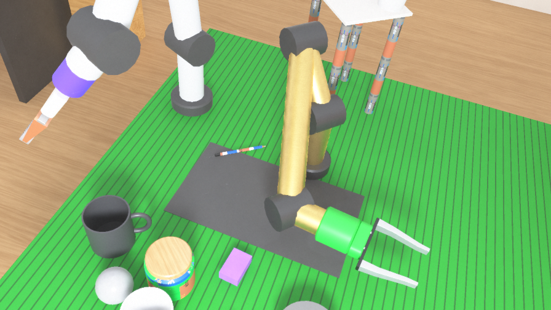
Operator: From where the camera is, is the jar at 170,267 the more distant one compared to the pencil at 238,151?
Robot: No
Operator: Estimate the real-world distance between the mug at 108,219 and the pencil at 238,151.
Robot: 0.342 meters
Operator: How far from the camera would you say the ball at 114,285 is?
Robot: 0.820 meters
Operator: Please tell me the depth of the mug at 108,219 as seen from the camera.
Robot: 0.967 meters
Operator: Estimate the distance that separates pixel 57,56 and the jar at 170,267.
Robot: 1.767 meters
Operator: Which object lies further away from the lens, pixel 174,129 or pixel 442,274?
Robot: Pixel 174,129
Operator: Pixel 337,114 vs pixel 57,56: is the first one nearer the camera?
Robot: Yes
